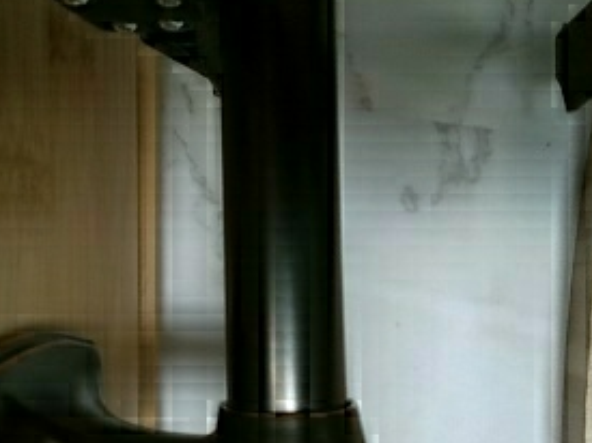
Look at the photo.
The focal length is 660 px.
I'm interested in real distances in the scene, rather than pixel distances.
Measured point to point, the spot at pixel column 502, row 334 and the spot at pixel column 431, row 405 are 2.9 cm apart.
Looking through the camera, the spot at pixel column 431, row 405 is about 19.6 cm away.
The distance from the camera to the spot at pixel column 556, row 158 is 19.8 cm.
The distance between the lens and the spot at pixel column 519, row 104 is 20.1 cm.
The image puts the spot at pixel column 201, row 97 at a depth of 20.7 cm.
Relative to the camera, the spot at pixel column 446, row 386 sits at a depth of 19.6 cm.
The spot at pixel column 158, row 76 is at a depth of 20.2 cm.
